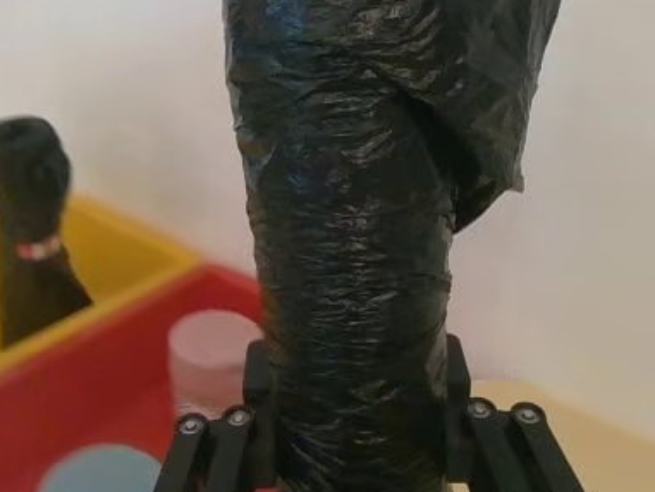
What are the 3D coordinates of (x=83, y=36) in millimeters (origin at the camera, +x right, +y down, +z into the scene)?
(-174, -149, 473)

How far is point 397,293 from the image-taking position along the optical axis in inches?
5.30

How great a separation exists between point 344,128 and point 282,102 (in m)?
0.01

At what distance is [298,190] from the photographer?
0.412 ft

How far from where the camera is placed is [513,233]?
1.145 feet

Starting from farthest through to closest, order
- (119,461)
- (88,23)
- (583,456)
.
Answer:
(88,23)
(583,456)
(119,461)

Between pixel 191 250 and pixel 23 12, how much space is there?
0.23 meters

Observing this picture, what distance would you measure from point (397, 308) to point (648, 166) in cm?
21.4

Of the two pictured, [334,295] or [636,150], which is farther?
[636,150]

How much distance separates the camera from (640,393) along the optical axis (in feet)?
1.12

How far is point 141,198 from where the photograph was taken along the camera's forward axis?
49.6 centimetres

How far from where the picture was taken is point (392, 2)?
11.0cm

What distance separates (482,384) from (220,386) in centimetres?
14.0

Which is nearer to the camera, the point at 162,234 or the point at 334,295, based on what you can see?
the point at 334,295

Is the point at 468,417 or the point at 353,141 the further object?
the point at 468,417

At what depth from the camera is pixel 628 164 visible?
0.30 m

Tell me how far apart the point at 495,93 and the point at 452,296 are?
267 mm

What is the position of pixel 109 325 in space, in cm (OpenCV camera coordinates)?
(-12.5, 4.6, 38.8)

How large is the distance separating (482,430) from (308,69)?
84 mm

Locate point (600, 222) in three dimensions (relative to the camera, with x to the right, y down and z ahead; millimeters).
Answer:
(131, -11, 322)

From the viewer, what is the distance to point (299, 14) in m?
0.11

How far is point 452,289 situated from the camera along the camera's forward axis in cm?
38.0

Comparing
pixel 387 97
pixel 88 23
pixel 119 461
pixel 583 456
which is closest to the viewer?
pixel 387 97
